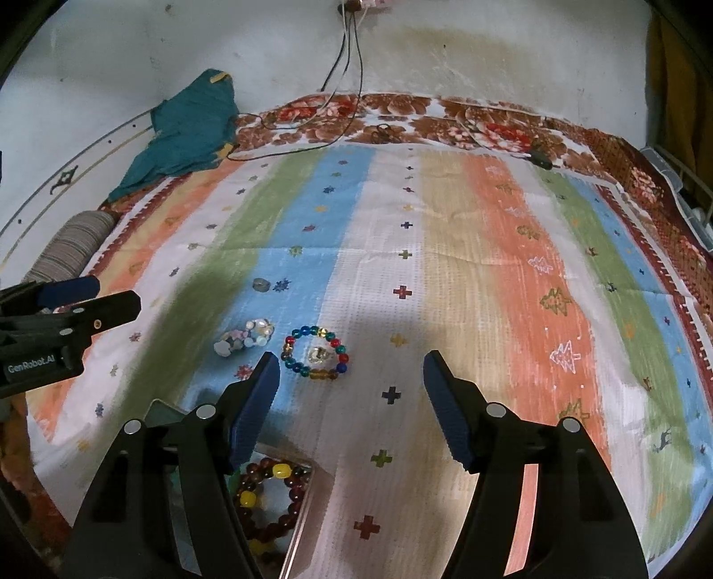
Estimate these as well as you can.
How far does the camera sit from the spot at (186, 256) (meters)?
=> Depth: 0.374 m.
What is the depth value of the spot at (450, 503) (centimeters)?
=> It's about 15.0 cm away.
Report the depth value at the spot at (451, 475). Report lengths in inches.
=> It's roughly 6.6 in from the lens.
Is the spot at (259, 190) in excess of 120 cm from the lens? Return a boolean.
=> False
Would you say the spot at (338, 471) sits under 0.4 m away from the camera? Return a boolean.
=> True
